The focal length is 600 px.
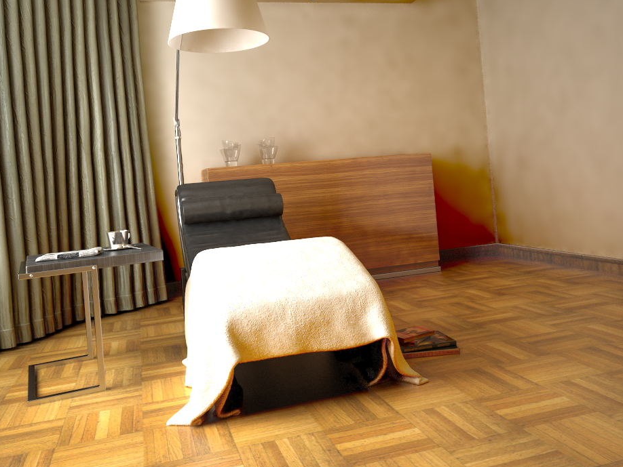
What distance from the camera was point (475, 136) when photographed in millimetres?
5065

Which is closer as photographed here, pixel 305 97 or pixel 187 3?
pixel 187 3

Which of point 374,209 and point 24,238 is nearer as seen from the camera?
point 24,238

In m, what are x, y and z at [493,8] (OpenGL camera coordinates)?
(1.50, 1.86, -4.79)

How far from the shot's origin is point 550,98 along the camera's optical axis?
4.28m

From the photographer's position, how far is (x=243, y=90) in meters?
4.49

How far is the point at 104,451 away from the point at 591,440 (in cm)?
138

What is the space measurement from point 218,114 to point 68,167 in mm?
1236

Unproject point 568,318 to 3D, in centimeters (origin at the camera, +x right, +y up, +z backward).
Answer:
(123, -40, -291)

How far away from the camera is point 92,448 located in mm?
1891

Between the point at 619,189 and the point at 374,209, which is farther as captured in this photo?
the point at 374,209

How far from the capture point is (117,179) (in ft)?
12.7

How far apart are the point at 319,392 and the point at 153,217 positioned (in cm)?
232

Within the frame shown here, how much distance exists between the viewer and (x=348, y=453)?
1.72 metres

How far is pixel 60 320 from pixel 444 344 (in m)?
2.23

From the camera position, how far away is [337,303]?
6.91 ft

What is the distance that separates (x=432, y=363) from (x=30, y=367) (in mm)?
1770

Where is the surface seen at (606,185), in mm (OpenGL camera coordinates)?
(1924, 315, -3894)

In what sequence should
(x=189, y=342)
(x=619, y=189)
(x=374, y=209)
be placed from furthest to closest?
(x=374, y=209) → (x=619, y=189) → (x=189, y=342)

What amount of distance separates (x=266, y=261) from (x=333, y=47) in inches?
113

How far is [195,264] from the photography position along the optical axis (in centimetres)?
239

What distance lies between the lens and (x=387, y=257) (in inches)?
174

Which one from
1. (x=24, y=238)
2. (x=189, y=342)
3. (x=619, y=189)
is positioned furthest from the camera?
(x=619, y=189)
